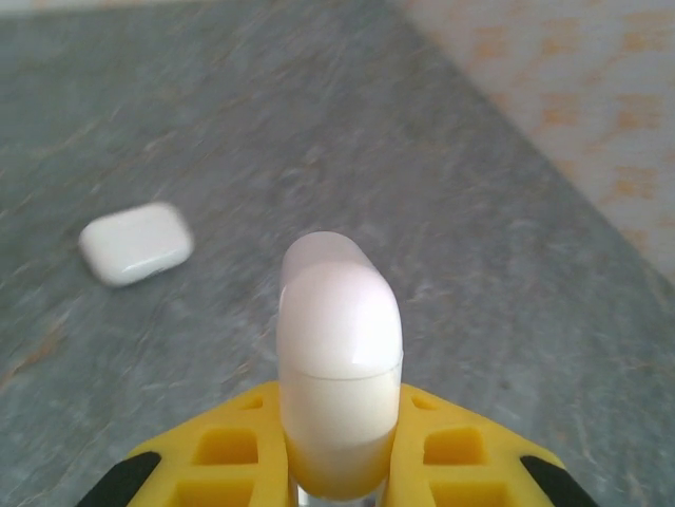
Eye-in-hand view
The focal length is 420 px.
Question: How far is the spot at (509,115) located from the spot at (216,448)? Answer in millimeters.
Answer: ~680 millimeters

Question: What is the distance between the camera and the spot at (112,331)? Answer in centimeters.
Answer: ~23.9 centimeters

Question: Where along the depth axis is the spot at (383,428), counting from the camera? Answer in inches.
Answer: ~2.6 inches

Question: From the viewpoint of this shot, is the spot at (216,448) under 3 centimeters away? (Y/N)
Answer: N

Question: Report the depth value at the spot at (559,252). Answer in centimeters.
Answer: ~47.1 centimeters

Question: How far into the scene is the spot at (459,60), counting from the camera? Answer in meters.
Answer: ~0.643 meters

